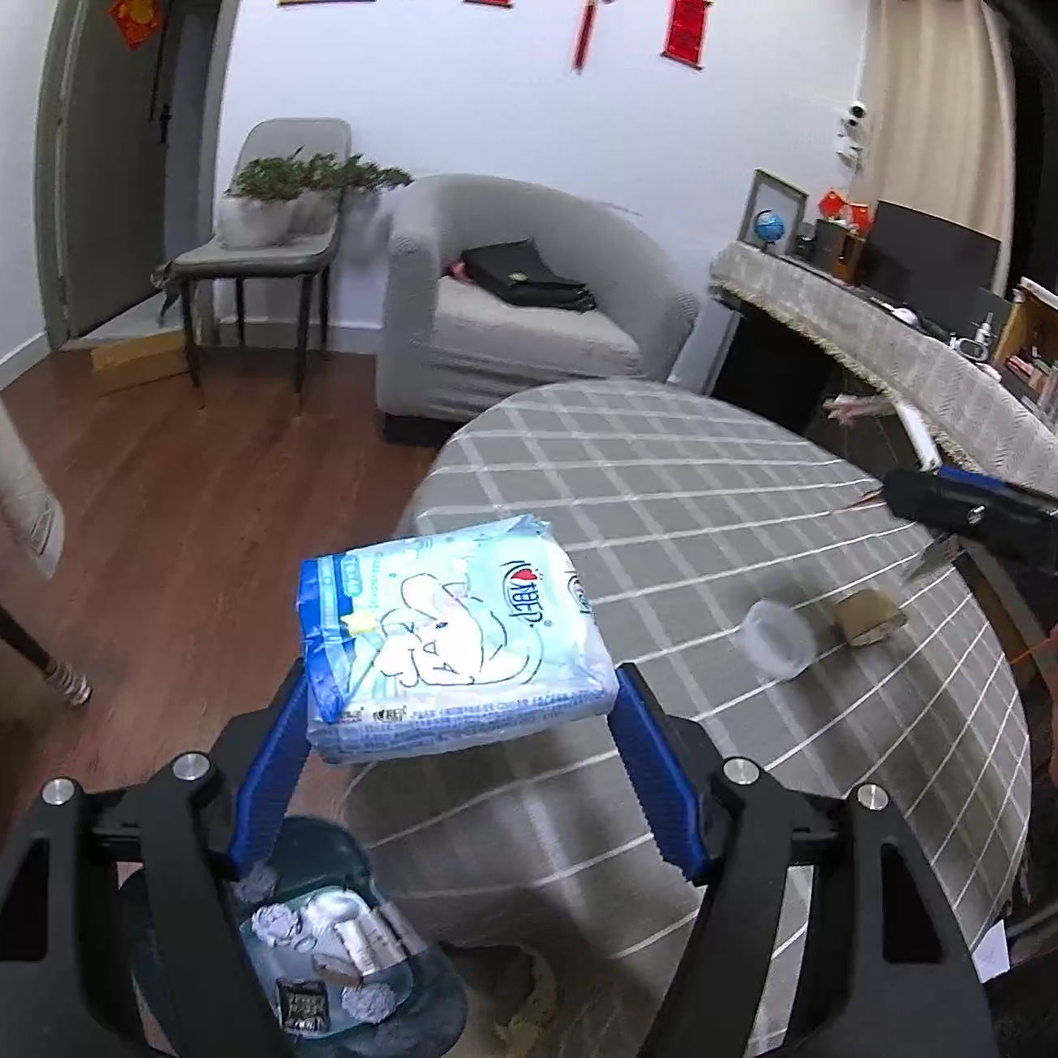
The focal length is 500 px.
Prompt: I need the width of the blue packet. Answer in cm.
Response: about 6.9 cm

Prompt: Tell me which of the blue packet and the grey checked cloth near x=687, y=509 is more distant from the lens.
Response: the grey checked cloth

